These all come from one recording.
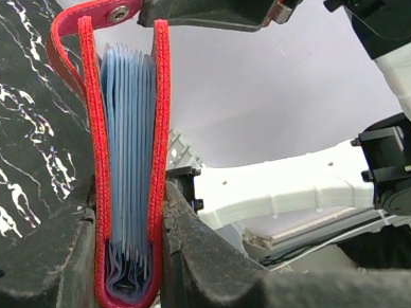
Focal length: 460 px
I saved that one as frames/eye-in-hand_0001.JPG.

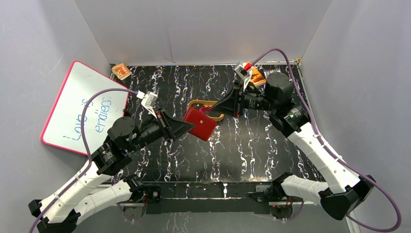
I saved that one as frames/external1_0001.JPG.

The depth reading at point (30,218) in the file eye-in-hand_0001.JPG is 53.2 cm.
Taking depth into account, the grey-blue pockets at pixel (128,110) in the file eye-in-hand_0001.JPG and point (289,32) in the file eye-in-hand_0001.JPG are 65.9 cm apart.
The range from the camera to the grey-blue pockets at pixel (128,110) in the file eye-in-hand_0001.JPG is 11.5 cm.
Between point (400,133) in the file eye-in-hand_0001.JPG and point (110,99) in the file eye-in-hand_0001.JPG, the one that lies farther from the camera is point (400,133) in the file eye-in-hand_0001.JPG.
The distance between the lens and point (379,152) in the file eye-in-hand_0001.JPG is 52.4 cm.
